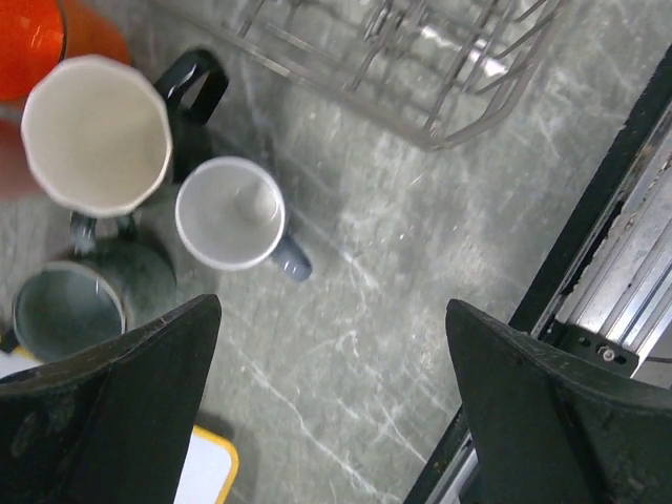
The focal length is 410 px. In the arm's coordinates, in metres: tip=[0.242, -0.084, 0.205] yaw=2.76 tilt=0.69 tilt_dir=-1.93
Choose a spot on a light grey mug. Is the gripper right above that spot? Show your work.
Light grey mug: pixel (229, 207)
Going straight down, the gripper lands at: (345, 234)
Error right in the picture ≈ -0.094 m
Error up in the picture ≈ 0.024 m
Picture right, in the arm's axes = (cos(yaw), sin(yaw)) = (cos(2.76), sin(2.76)) = (-0.928, 0.372)
Picture up, in the arm's axes = (-sin(yaw), cos(yaw)) = (-0.372, -0.928)
Move = error right * picture right + error up * picture up = -0.094 * (-0.928, 0.372) + 0.024 * (-0.372, -0.928) = (0.078, -0.057) m
Target = tip + move = (0.242, -0.084) + (0.078, -0.057) = (0.320, -0.141) m
Distance to move = sqrt(0.078^2 + (-0.057)^2) = 0.097 m
Lined up (within 0.02 m)? 0.097 >= 0.02, so no
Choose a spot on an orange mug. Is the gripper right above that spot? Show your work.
Orange mug: pixel (43, 32)
Going straight down, the gripper lands at: (345, 234)
Error right in the picture ≈ -0.218 m
Error up in the picture ≈ 0.151 m
Picture right, in the arm's axes = (cos(yaw), sin(yaw)) = (cos(2.76), sin(2.76)) = (-0.928, 0.372)
Picture up, in the arm's axes = (-sin(yaw), cos(yaw)) = (-0.372, -0.928)
Move = error right * picture right + error up * picture up = -0.218 * (-0.928, 0.372) + 0.151 * (-0.372, -0.928) = (0.146, -0.221) m
Target = tip + move = (0.242, -0.084) + (0.146, -0.221) = (0.388, -0.305) m
Distance to move = sqrt(0.146^2 + (-0.221)^2) = 0.265 m
Lined up (within 0.02 m)? 0.265 >= 0.02, so no
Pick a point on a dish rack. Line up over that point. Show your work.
Dish rack: pixel (435, 70)
Going straight down, the gripper lands at: (345, 234)
Error right in the picture ≈ 0.068 m
Error up in the picture ≈ 0.129 m
Picture right, in the arm's axes = (cos(yaw), sin(yaw)) = (cos(2.76), sin(2.76)) = (-0.928, 0.372)
Picture up, in the arm's axes = (-sin(yaw), cos(yaw)) = (-0.372, -0.928)
Move = error right * picture right + error up * picture up = 0.068 * (-0.928, 0.372) + 0.129 * (-0.372, -0.928) = (-0.111, -0.094) m
Target = tip + move = (0.242, -0.084) + (-0.111, -0.094) = (0.131, -0.178) m
Distance to move = sqrt((-0.111)^2 + (-0.094)^2) = 0.145 m
Lined up before the move (within 0.02 m)? 0.145 >= 0.02, so no
